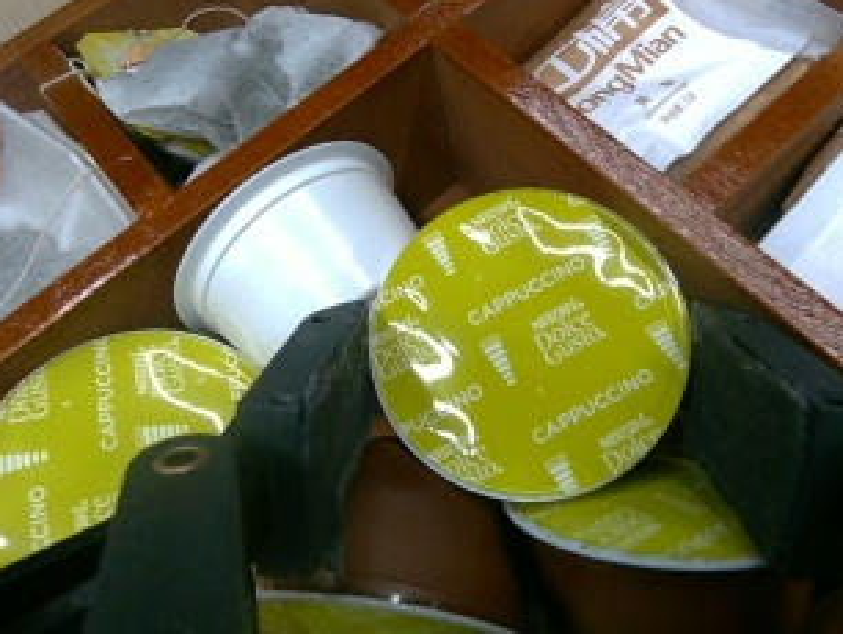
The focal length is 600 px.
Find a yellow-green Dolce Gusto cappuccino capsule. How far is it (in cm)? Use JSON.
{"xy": [527, 343], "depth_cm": 8.4}
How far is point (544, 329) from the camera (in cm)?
8.4
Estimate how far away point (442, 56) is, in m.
0.117
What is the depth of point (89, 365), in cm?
10.8
